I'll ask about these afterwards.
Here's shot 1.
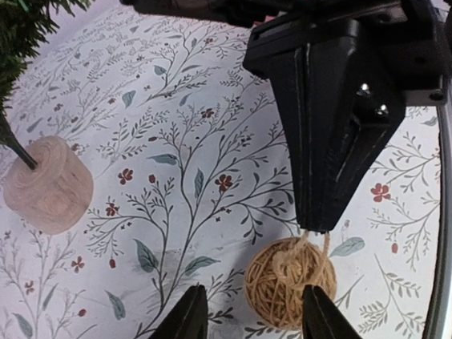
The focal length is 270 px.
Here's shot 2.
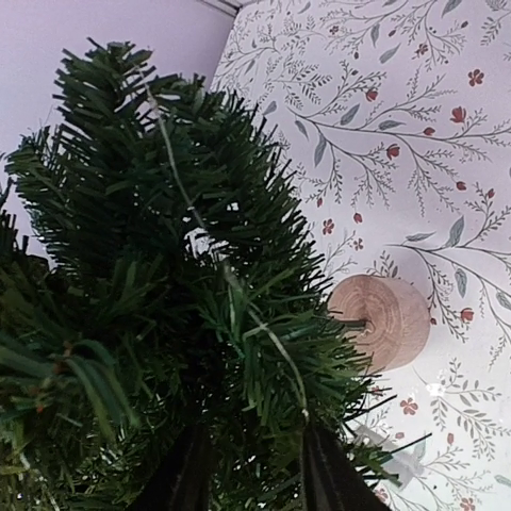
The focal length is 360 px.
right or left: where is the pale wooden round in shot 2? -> right
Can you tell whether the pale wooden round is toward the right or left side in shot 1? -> left
